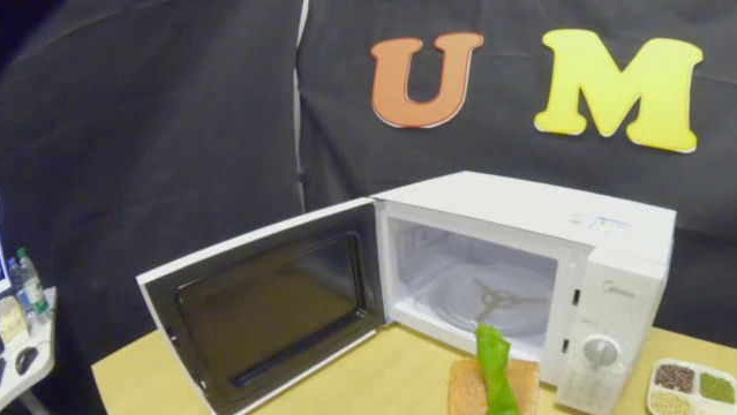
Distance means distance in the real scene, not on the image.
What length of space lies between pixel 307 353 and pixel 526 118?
0.671 m

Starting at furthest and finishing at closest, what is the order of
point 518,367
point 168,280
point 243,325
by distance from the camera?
point 243,325 > point 168,280 > point 518,367

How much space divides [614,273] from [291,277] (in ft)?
1.326

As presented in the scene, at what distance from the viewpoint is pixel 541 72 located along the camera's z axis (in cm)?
69.3

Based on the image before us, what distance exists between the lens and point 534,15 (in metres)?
0.673

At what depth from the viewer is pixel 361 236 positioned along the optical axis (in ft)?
1.892

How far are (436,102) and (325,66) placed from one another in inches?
14.45

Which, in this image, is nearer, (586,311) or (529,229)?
(586,311)

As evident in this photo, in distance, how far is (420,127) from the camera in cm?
87.8

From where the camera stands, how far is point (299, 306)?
0.515m

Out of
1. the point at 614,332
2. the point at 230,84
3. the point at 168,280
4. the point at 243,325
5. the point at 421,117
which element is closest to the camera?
the point at 614,332

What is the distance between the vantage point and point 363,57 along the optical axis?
92.3cm

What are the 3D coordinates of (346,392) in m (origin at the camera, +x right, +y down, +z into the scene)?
(-0.046, 0.289, 0.465)

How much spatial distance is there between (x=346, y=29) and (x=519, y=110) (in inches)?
21.70

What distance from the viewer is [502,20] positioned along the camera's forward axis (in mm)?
716

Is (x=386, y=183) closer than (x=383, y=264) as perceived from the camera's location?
No

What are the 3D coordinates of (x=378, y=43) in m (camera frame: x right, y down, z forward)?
(-0.007, -0.491, 0.890)

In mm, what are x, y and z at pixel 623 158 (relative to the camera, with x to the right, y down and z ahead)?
(494, -140, 613)

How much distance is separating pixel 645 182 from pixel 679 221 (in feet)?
0.386

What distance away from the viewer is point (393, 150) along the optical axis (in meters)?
0.928

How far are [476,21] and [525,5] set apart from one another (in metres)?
0.120

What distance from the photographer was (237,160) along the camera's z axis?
3.759 feet
